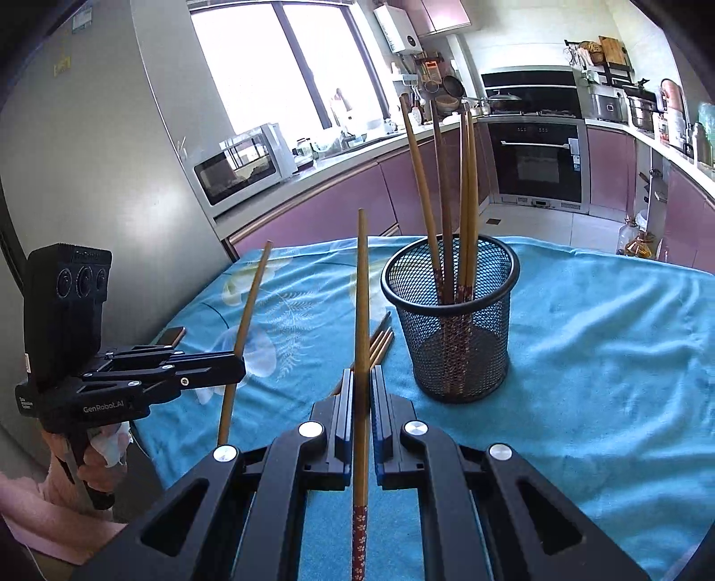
> Depth reading at point (240,112)? Reply in plain English.
Relative to the camera, point (240,112) sits at a depth of 112.1cm.
> If you measured from the camera, would point (375,394) or point (153,149) be closer? Reply in plain English.
Checking point (375,394) against point (153,149), the one with less depth is point (375,394).
> what is distance of point (530,127) to the camera
Reply in plain English.
The depth of point (530,127) is 141.7cm.
